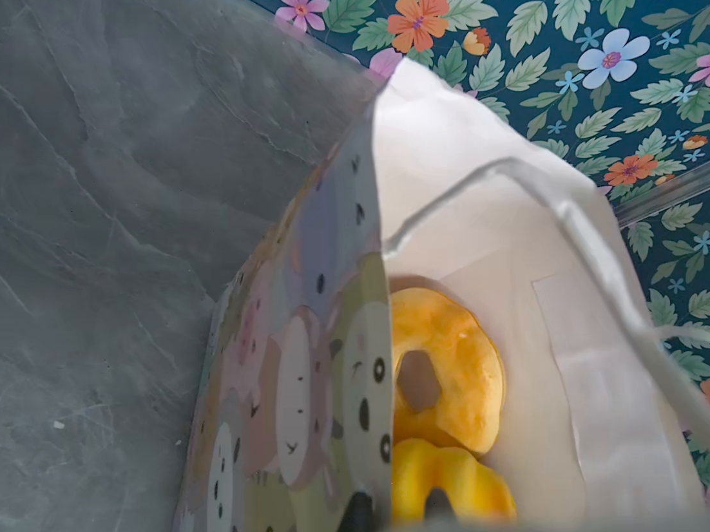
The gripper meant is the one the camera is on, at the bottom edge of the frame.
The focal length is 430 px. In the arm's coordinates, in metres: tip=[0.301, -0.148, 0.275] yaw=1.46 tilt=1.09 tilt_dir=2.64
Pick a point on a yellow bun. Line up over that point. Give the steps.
Yellow bun: pixel (437, 326)
Going straight down, the gripper lands at: (265, 517)
Offset right in the image ≈ 0.081 m
Offset up in the image ≈ 0.084 m
Image right, in the arm's axes = (cos(yaw), sin(yaw)) = (cos(1.46), sin(1.46)) = (0.111, 0.994)
Image up, in the arm's axes = (-sin(yaw), cos(yaw)) = (-0.994, 0.111)
Move = offset right * image right + offset up * image up = 0.081 * (0.111, 0.994) + 0.084 * (-0.994, 0.111) = (-0.075, 0.090) m
Goal = tip + move = (0.301, -0.148) + (-0.075, 0.090) = (0.226, -0.058) m
Distance to move = sqrt((-0.075)^2 + 0.090^2) = 0.117 m
Already lined up (within 0.02 m)? 0.117 >= 0.02, so no
